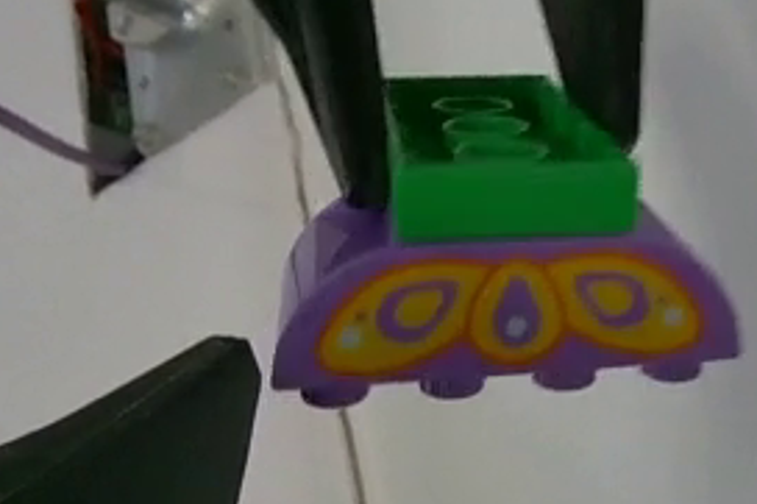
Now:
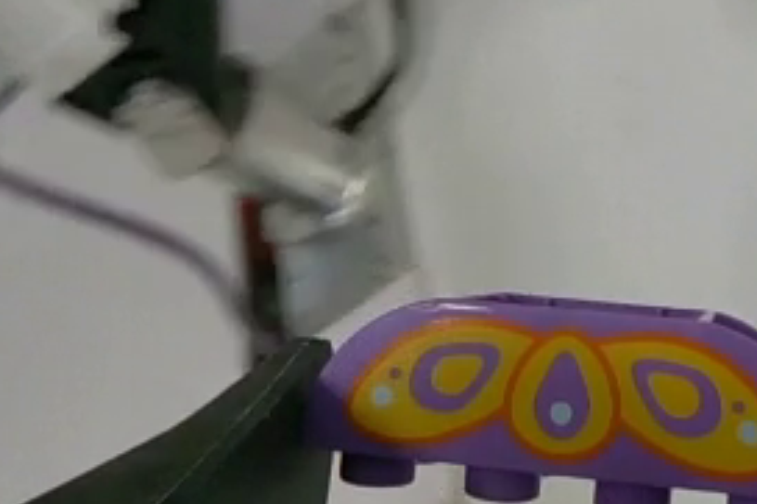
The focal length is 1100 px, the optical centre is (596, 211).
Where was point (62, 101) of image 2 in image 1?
out of view
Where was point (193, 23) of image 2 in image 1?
out of view
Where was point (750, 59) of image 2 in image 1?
out of view
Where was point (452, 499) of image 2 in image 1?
hidden
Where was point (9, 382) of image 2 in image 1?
out of view
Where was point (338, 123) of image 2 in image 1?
out of view
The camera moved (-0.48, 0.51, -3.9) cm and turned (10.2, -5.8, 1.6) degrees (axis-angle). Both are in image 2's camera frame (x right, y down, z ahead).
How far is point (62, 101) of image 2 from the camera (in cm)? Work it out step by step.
Match in image 1: out of view, so can't triangulate
Depth by eye ~ 49.8 cm
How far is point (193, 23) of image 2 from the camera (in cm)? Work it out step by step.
Match in image 1: out of view, so can't triangulate
Depth by eye ~ 52.0 cm
